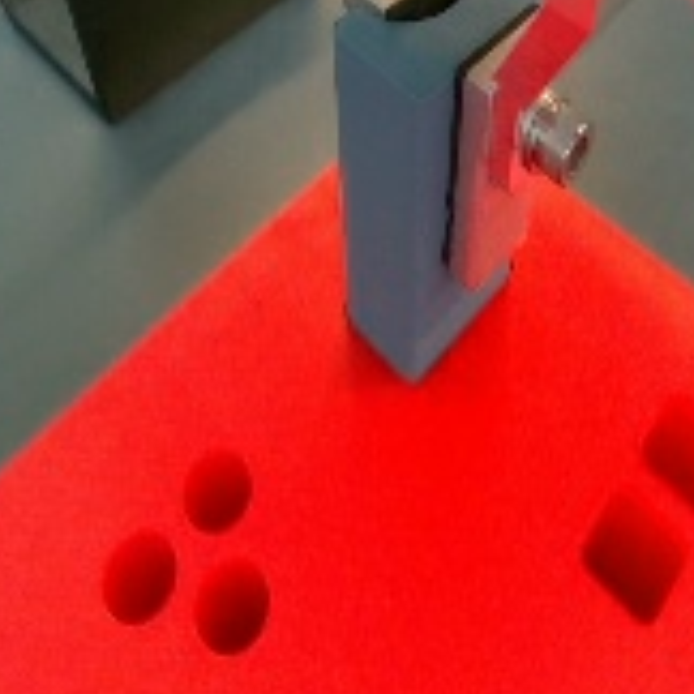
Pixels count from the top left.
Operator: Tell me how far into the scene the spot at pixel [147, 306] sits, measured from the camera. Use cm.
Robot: 23.9 cm
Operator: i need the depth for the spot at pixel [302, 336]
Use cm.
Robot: 16.8 cm
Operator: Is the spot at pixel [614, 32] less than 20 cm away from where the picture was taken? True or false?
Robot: false
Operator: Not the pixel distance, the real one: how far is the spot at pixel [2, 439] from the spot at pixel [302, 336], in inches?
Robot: 4.4 in
